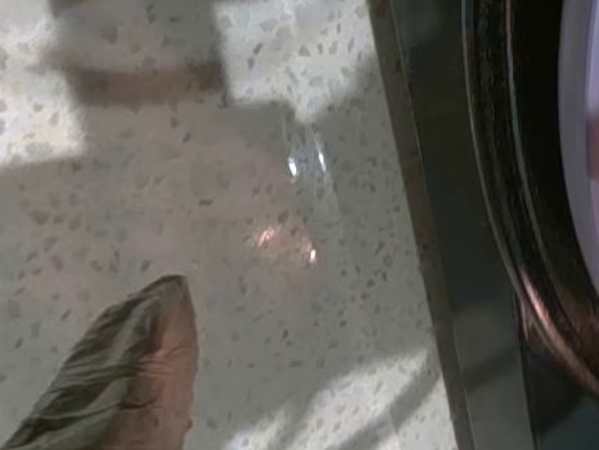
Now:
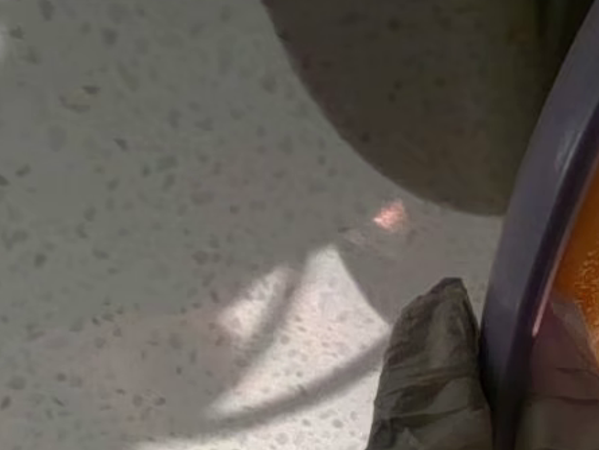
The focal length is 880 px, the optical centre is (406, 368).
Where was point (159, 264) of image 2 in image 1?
[3, 234]
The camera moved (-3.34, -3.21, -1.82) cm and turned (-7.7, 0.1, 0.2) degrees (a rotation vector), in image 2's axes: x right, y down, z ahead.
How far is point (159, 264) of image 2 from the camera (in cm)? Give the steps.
Match in image 1: (3, 234)
Lens distortion: small
Corrected for the turn = (3, 234) rotated by (7.7, -0.1, -0.2) degrees = (-12, 111)
Disparity in x = -12 - 159 = -171 px
Pixels from centre = -12 - 406 = -418 px
Depth = (focal length * move right - pixels from centre * move ahead) / disparity = (880 * (-3.34) - (-418) * (-1.82)) / (-171) = (-2939.2 - 760.76) / (-171) = -3699.96 / (-171) = 21.6 cm
